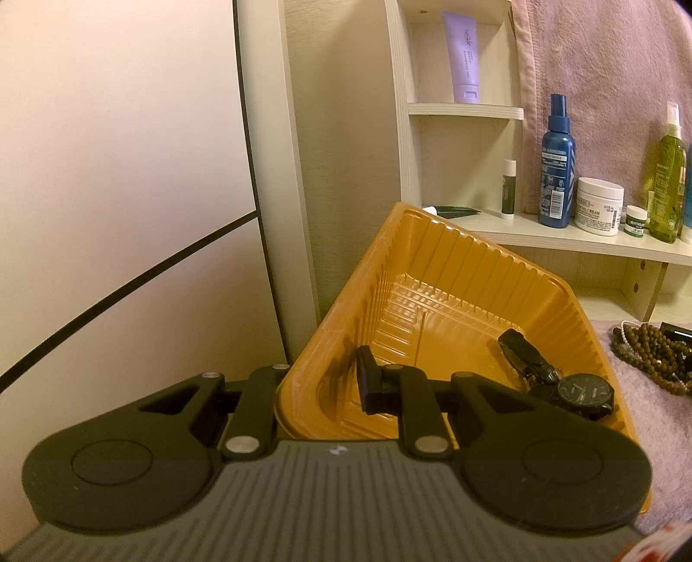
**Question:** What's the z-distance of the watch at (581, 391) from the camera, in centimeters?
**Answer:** About 14.6 centimeters

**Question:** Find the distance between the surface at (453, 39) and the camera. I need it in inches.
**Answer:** About 10.2 inches

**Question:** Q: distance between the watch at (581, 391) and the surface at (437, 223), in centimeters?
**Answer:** About 20.5 centimeters

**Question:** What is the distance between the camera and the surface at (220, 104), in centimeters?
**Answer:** About 34.1 centimeters

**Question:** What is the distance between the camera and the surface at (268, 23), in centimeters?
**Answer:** About 32.4 centimeters

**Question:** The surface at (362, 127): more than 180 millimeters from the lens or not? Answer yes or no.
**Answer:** Yes

